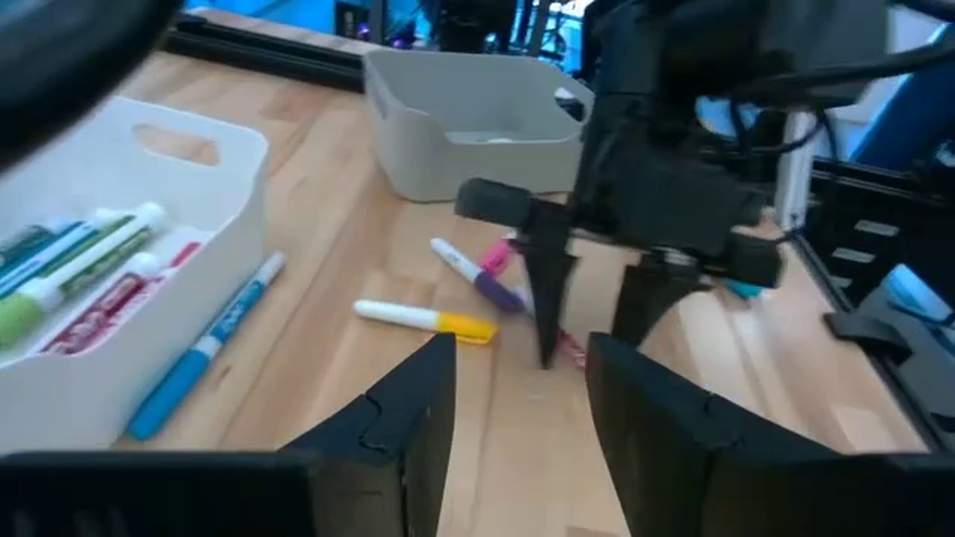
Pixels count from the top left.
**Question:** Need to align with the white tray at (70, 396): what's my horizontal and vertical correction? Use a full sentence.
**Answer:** For a straight-on approach to the white tray at (70, 396), shift the end effector 6.5 inches left and 1.9 inches down.

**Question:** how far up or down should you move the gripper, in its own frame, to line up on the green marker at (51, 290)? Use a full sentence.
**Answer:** In the tool frame, the vertical correction needed to align with the green marker at (51, 290) is 1.5 inches down.

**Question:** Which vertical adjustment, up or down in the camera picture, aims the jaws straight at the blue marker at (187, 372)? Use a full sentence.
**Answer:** From the wrist cam's viewpoint, getting the tool on the blue marker at (187, 372) means going down.

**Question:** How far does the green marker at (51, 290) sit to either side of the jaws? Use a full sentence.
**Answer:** The side-to-side move that centers the gripper on the green marker at (51, 290) is 9.3 inches left.

